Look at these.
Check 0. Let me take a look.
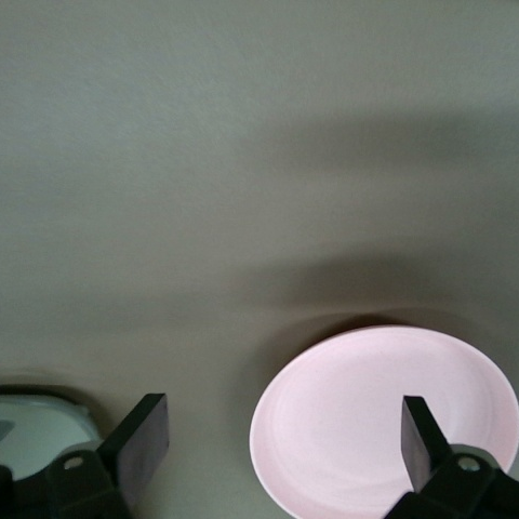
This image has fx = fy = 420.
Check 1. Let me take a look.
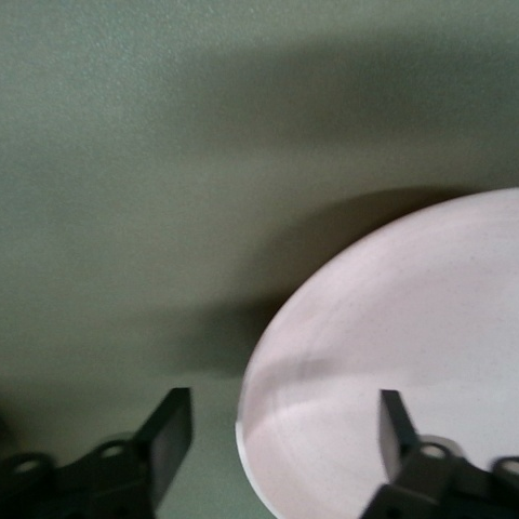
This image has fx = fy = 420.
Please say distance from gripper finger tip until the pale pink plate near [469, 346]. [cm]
8.4
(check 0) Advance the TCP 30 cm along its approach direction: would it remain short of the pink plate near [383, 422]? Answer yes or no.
no
